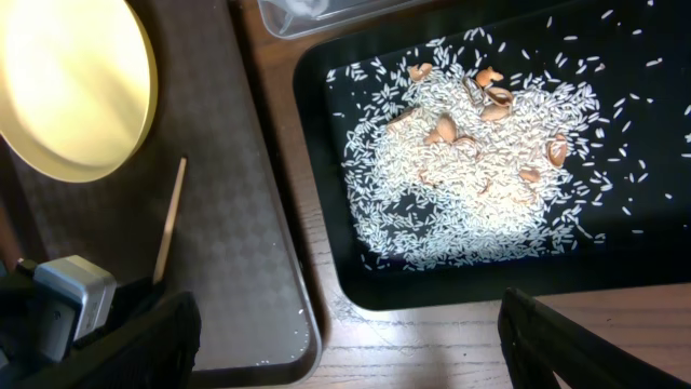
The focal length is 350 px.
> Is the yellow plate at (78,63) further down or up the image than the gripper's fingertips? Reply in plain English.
The yellow plate at (78,63) is further up in the image.
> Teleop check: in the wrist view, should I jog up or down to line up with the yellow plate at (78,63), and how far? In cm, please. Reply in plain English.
Roughly 4.8cm up.
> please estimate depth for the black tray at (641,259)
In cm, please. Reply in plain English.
22.9cm.
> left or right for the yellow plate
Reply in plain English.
My answer: left.
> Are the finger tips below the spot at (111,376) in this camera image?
No.
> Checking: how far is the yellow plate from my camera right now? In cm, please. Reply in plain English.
31.2cm, roughly.
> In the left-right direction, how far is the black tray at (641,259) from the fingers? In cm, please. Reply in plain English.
Around 19.7cm to the right.
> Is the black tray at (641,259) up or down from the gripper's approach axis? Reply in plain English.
Move the gripper down.
